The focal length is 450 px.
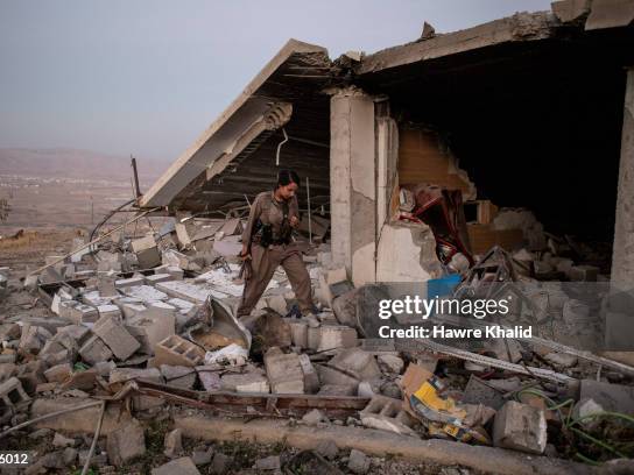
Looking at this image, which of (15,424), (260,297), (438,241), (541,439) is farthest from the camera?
(438,241)

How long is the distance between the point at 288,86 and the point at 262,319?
297 cm

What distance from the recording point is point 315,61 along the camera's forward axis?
5.07 m

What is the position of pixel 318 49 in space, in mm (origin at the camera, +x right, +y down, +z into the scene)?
(17, -2082, 5000)

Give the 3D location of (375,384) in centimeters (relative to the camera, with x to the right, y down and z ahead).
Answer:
(52, 129, 399)

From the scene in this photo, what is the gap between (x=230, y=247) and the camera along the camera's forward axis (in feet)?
30.0

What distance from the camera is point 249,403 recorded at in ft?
11.8

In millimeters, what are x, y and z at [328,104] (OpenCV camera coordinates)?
(153, -1876, 6357)

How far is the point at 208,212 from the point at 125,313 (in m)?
4.86

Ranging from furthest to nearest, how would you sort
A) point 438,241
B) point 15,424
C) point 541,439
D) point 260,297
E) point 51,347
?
point 438,241 > point 260,297 > point 51,347 > point 15,424 > point 541,439

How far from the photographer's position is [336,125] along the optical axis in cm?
582

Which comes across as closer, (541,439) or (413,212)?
(541,439)

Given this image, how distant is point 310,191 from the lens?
9954 millimetres

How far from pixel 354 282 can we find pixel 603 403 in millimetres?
3198

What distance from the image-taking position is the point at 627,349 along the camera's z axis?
415cm

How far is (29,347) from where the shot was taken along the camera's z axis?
15.3 ft

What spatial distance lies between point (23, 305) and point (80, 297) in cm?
91

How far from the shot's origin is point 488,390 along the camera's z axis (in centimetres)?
363

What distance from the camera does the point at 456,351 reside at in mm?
4186

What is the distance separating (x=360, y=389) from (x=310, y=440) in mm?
775

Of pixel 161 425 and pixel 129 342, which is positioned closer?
pixel 161 425

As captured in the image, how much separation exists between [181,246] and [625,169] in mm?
8649
